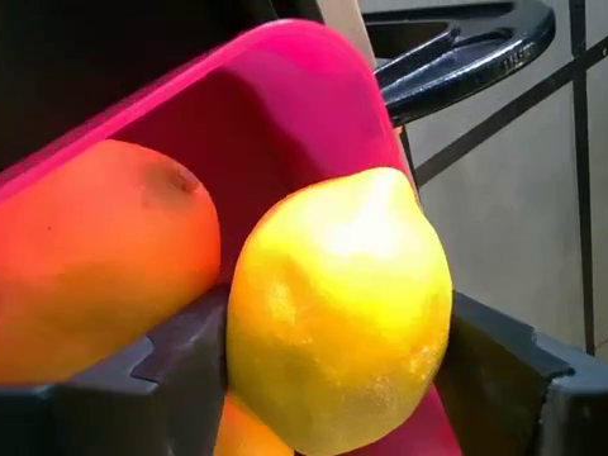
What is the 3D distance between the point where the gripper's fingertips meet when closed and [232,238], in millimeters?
50

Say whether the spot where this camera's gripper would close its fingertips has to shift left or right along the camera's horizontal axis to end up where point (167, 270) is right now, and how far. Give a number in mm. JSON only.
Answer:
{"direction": "left", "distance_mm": 40}

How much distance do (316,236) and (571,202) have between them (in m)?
1.970

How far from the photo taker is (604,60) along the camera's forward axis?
148.6 centimetres

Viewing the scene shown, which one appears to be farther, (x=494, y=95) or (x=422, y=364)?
(x=494, y=95)

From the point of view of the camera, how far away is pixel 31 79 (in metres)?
0.108

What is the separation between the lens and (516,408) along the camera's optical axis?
0.218ft

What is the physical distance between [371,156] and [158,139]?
6.8 cm

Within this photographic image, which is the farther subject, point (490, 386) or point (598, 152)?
point (598, 152)

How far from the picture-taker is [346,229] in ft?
0.258

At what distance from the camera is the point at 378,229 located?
0.259 ft

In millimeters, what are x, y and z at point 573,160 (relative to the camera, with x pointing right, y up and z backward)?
(1049, 264, -1615)

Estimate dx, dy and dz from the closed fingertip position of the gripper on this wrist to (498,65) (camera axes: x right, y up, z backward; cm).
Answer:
(4.6, 6.4, -0.6)

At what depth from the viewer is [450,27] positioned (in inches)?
5.46

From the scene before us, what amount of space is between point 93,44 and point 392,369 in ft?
0.369

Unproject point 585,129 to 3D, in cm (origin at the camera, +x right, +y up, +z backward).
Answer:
(107.8, 37.5, -158.4)

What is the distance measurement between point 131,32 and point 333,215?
0.083 metres

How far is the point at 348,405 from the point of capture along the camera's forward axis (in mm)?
77

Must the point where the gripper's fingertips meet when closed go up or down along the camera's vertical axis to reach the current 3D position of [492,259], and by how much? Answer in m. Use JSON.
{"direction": "down", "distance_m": 0.102}

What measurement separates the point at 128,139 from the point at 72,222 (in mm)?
39

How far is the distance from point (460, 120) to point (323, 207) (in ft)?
4.427

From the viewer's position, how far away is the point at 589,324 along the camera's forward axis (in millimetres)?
2184

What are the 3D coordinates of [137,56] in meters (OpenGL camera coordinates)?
(-0.048, 0.050, -0.117)

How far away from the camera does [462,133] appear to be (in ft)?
4.337

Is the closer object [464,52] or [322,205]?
[322,205]

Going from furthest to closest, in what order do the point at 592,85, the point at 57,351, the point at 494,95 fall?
the point at 592,85
the point at 494,95
the point at 57,351

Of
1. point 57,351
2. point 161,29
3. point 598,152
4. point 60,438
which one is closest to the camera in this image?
point 60,438
